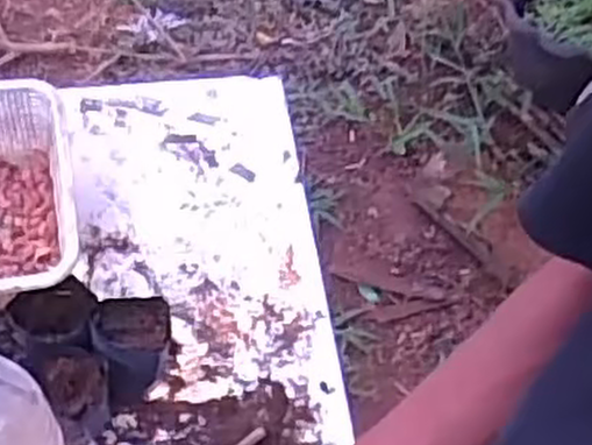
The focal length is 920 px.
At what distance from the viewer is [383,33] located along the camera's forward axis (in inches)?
73.59

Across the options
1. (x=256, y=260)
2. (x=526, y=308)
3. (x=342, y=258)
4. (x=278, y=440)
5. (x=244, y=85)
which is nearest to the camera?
(x=526, y=308)

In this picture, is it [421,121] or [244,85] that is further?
[421,121]

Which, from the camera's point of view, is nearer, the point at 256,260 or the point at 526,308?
the point at 526,308

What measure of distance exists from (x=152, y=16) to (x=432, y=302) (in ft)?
2.849

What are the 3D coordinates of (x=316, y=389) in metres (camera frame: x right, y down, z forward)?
(0.017, 0.144, 0.788)

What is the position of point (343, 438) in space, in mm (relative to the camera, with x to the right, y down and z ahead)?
(39, 181, 765)

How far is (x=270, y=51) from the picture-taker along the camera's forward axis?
1.899 m

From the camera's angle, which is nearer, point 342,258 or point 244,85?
point 244,85

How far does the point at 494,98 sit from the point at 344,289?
459 millimetres

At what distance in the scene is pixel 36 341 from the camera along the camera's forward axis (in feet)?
2.327

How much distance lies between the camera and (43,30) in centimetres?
198.8

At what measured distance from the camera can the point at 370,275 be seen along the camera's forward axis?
5.384ft

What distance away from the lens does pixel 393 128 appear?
1774 mm

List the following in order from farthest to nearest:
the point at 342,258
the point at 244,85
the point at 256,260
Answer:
the point at 342,258 > the point at 244,85 > the point at 256,260

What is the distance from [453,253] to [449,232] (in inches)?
1.68

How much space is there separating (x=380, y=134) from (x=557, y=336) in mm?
1285

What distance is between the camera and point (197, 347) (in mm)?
797

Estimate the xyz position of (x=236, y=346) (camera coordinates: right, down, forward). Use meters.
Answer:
(-0.053, 0.110, 0.801)

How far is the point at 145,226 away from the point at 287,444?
0.817 feet

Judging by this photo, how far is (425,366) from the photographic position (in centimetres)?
156.1

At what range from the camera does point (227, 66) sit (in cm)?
190.0

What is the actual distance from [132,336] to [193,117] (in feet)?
0.968
